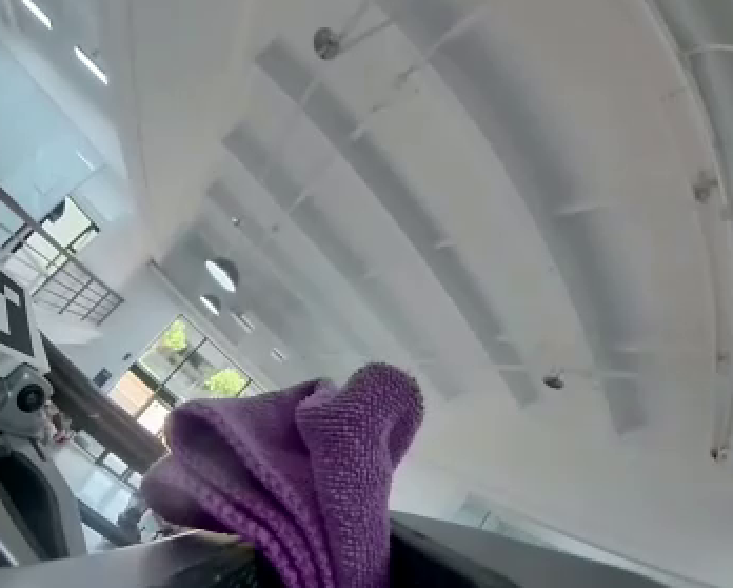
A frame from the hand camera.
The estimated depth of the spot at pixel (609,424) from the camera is 3.39 meters.
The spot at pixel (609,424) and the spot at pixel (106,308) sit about 9.40 meters from each other.
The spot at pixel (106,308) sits 5.84 meters from the camera.
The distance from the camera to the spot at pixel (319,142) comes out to 3.62 meters.
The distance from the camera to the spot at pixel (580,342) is 3.04 meters.
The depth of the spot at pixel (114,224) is 4.20 meters.
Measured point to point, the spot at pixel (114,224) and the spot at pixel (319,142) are 3.45 meters apart.
